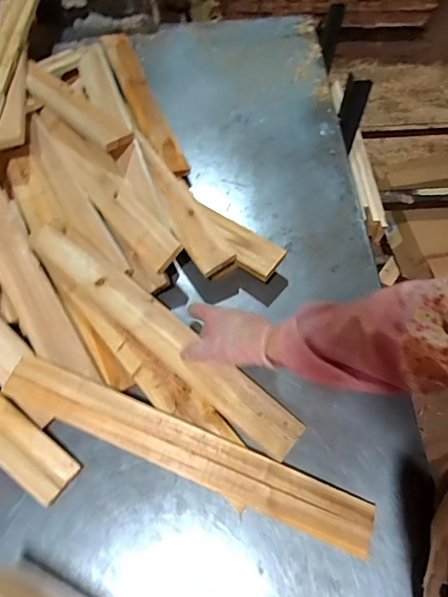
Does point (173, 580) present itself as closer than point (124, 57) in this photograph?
Yes

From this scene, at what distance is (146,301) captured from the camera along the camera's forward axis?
23.26 inches

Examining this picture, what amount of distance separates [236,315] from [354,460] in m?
0.246

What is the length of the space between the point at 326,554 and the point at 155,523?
212 millimetres

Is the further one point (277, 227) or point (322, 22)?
point (322, 22)

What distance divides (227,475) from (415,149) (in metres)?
1.641

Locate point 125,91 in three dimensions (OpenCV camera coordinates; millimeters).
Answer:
(-205, -430, 838)

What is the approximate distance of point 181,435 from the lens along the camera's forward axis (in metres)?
0.514

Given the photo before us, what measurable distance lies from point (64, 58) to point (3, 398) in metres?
0.737

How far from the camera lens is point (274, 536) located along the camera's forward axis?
500mm

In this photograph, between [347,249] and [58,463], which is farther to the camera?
[347,249]

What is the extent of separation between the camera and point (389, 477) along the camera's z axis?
20.42 inches

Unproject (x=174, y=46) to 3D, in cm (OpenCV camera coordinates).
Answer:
(-11.7, -60.1, 96.4)

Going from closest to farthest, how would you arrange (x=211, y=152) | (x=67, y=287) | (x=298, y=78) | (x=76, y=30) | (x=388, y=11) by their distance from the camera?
(x=67, y=287), (x=211, y=152), (x=298, y=78), (x=76, y=30), (x=388, y=11)

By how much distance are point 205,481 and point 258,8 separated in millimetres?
2091

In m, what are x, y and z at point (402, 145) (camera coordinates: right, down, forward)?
(0.734, -0.627, 1.664)

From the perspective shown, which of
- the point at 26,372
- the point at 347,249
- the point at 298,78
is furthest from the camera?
the point at 298,78

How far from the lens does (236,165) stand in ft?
2.558

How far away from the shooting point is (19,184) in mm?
699

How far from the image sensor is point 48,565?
1.562 feet

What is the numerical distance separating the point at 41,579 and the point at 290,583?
0.291 metres

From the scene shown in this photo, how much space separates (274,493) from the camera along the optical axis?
19.38 inches

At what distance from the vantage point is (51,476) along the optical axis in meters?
0.512
